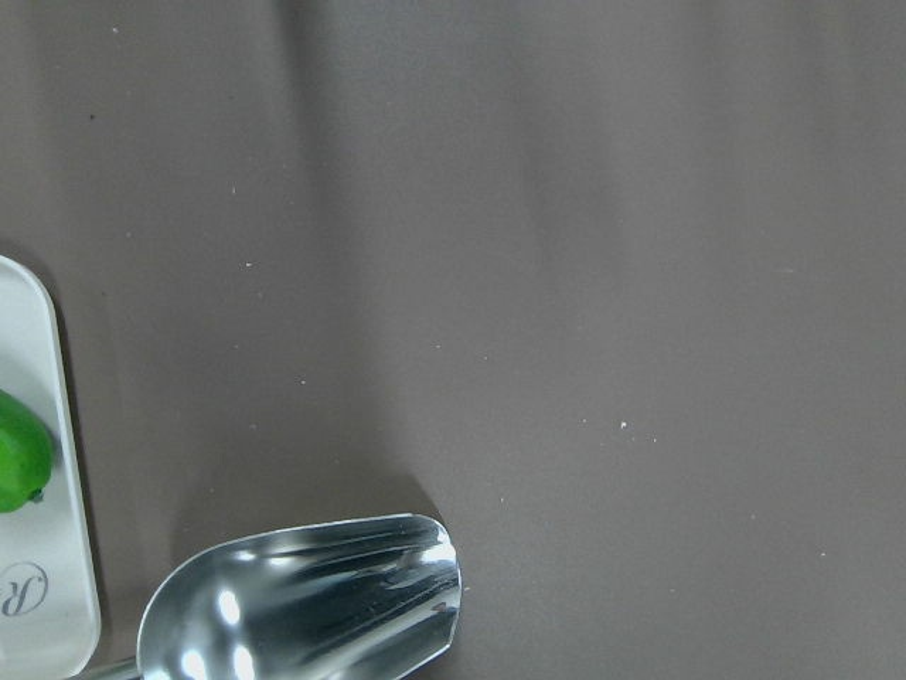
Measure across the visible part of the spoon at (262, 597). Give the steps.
Real span: about 14.2 cm
Endpoints: (152, 597), (459, 597)
Apparent span = 459 - 152 = 307 px
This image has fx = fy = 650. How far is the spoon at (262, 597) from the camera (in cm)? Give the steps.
Distance from the camera = focal length * real span / apparent span = 650 * 14.2 / 307 = 30.1 cm
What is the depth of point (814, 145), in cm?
31.4
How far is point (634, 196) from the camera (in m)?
0.317
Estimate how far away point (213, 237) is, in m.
0.323
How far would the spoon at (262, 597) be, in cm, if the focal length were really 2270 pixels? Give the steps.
Distance from the camera = focal length * real span / apparent span = 2270 * 14.2 / 307 = 105.0 cm
